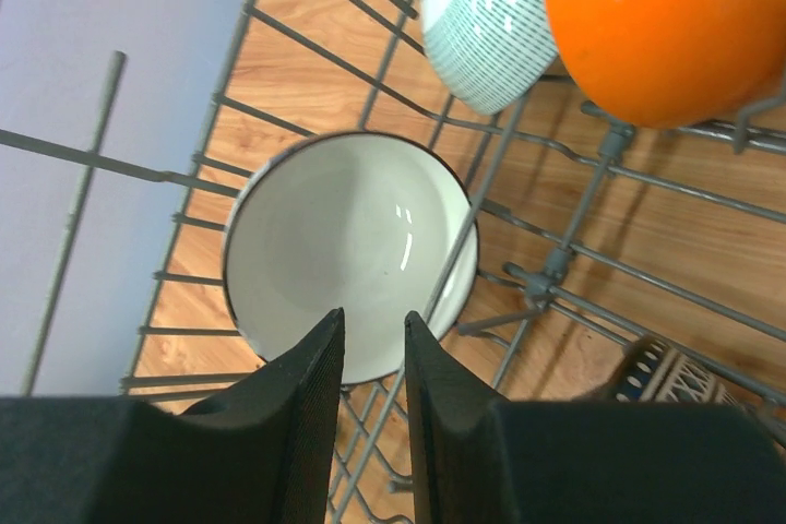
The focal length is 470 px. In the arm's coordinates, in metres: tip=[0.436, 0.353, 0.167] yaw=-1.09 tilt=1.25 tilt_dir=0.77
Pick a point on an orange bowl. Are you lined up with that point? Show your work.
Orange bowl: pixel (671, 60)
Going straight down, the gripper lands at: (554, 351)
Error right in the picture ~ 0.087 m
Error up in the picture ~ 0.078 m
Picture right, in the arm's axes = (cos(yaw), sin(yaw)) = (cos(-1.09), sin(-1.09)) = (0.462, -0.887)
Picture up, in the arm's axes = (-sin(yaw), cos(yaw)) = (0.887, 0.462)
Move = error right * picture right + error up * picture up = 0.087 * (0.462, -0.887) + 0.078 * (0.887, 0.462) = (0.109, -0.041) m
Target = tip + move = (0.436, 0.353) + (0.109, -0.041) = (0.545, 0.312) m
Distance to move = sqrt(0.109**2 + (-0.041)**2) = 0.116 m
Lined up (within 0.02 m)? 0.116 >= 0.02, so no
